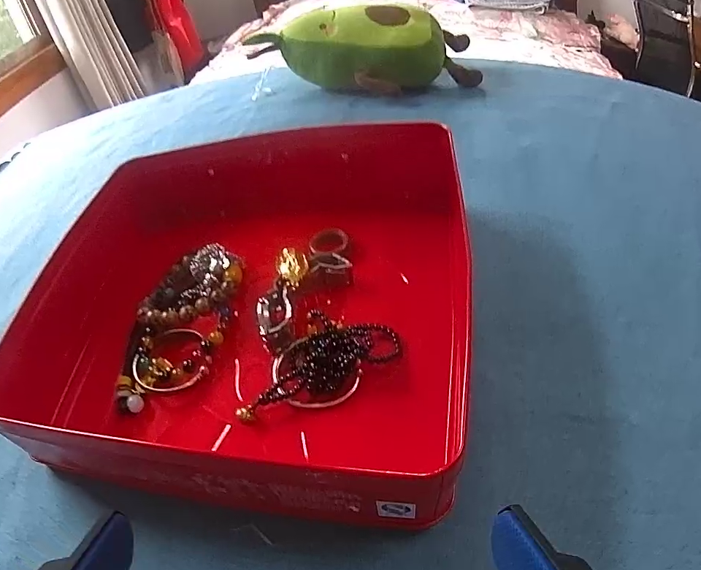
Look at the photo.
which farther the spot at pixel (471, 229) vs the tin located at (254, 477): The spot at pixel (471, 229).
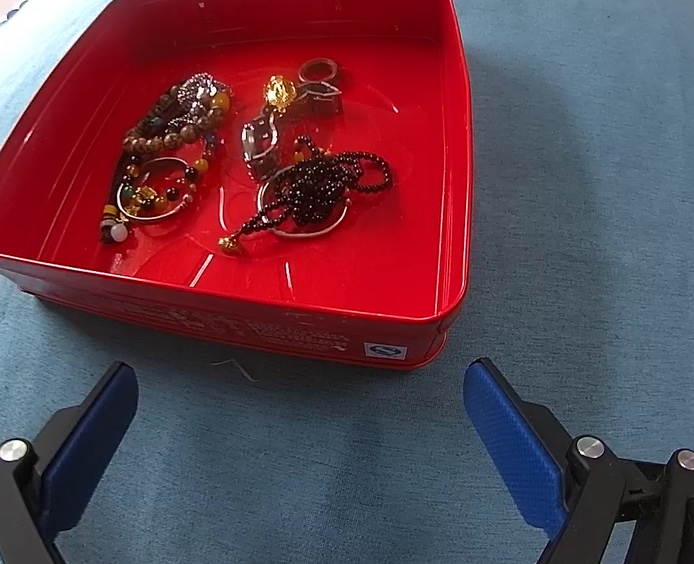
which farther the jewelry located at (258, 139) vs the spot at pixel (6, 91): The spot at pixel (6, 91).
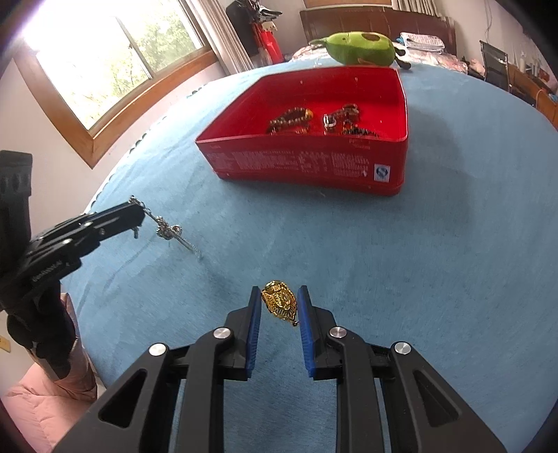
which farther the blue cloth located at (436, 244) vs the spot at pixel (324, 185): The spot at pixel (324, 185).
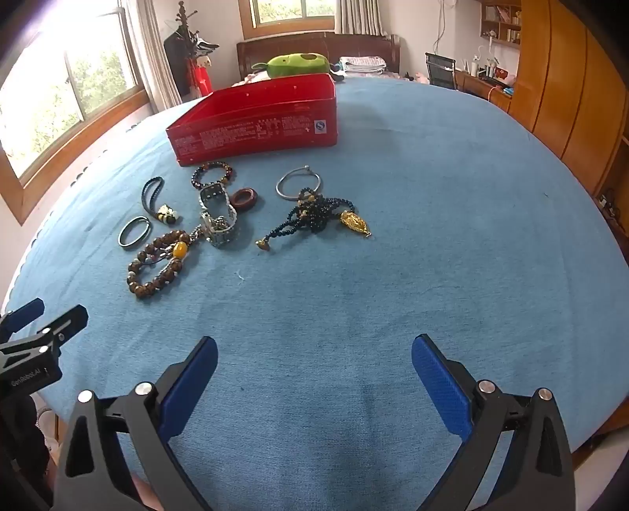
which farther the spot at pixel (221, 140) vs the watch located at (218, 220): The spot at pixel (221, 140).
